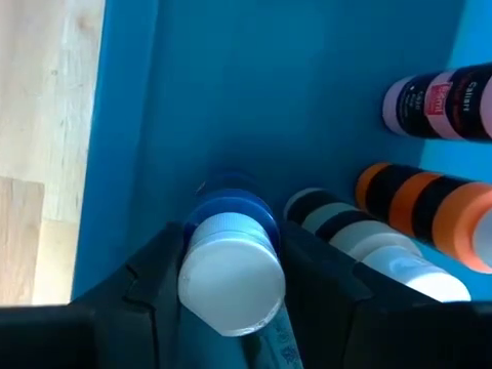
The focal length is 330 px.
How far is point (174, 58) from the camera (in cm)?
17.9
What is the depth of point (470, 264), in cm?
12.4
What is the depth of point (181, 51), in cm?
17.9
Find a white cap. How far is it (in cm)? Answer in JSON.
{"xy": [393, 260], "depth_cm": 11.1}
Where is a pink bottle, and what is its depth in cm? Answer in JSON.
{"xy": [469, 103], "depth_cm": 13.0}
